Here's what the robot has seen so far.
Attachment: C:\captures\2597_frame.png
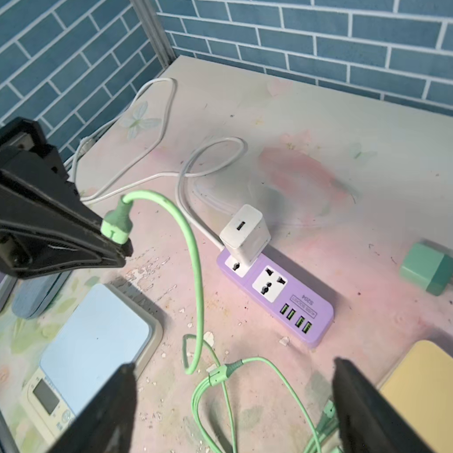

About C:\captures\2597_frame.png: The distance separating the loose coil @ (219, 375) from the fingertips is 300 mm.
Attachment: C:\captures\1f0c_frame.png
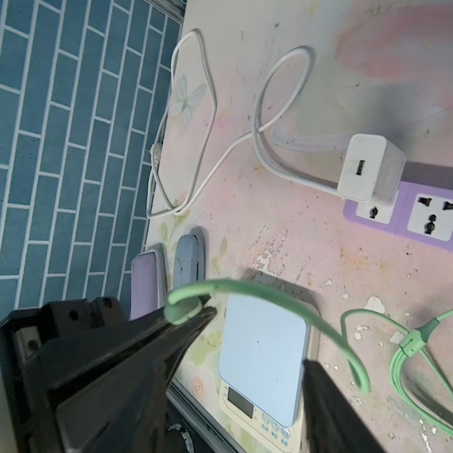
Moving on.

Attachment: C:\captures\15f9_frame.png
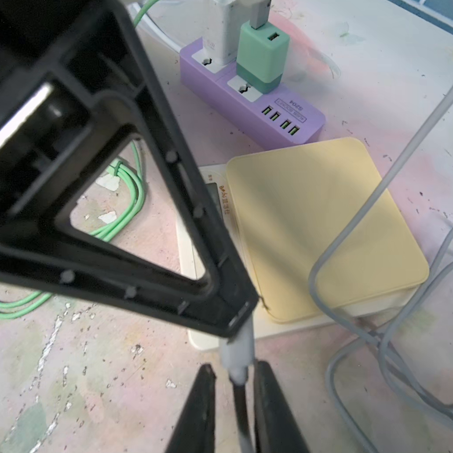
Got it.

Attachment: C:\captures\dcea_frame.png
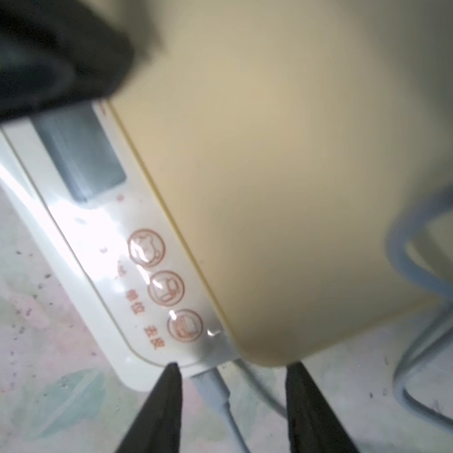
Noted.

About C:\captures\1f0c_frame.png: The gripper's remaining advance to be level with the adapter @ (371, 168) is 179 mm.
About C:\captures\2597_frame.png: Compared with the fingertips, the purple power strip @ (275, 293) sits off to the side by 58 mm to the right.
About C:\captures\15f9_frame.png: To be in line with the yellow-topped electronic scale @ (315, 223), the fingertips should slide 64 mm to the right.
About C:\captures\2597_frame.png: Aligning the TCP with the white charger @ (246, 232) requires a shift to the right.
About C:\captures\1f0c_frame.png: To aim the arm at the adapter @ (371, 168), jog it 122 mm to the right and 0 mm up.
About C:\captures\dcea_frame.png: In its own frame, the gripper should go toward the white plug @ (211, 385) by 8 mm to the left and 41 mm down.
